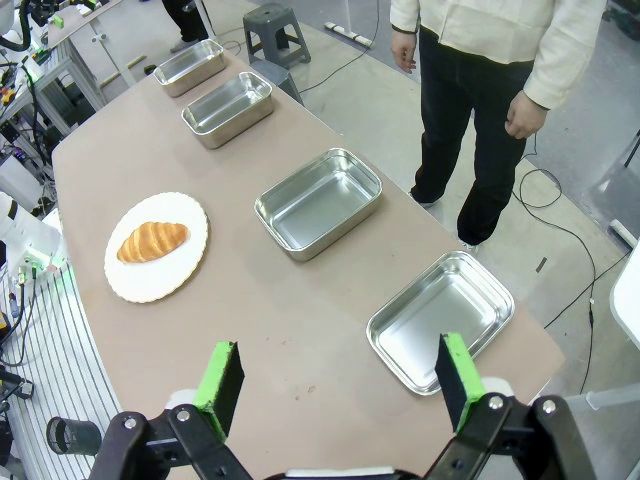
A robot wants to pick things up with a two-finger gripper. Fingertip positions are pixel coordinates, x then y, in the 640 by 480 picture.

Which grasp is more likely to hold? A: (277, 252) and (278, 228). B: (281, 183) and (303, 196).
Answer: B

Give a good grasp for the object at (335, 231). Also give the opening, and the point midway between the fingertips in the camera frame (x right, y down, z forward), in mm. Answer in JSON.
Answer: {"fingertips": [[254, 237], [282, 216]], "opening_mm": 55, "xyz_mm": [-83, -33, 575]}

